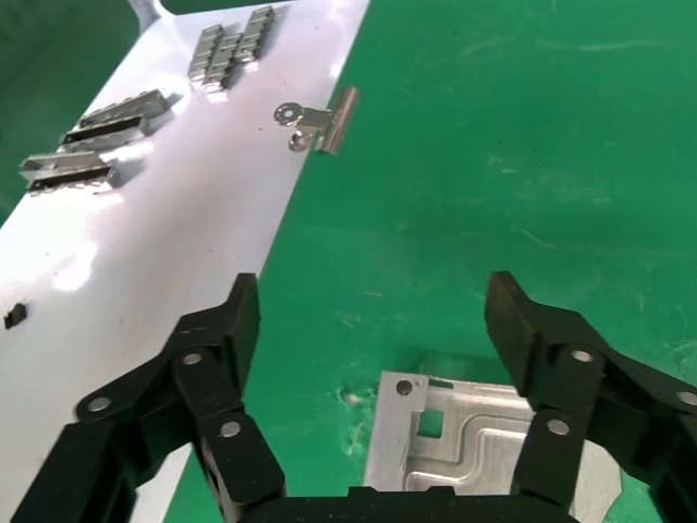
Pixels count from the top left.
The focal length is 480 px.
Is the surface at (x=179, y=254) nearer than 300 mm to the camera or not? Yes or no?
no
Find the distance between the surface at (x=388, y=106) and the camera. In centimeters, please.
About 38.7 cm.
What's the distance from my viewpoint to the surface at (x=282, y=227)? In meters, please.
Roughly 0.342 m.
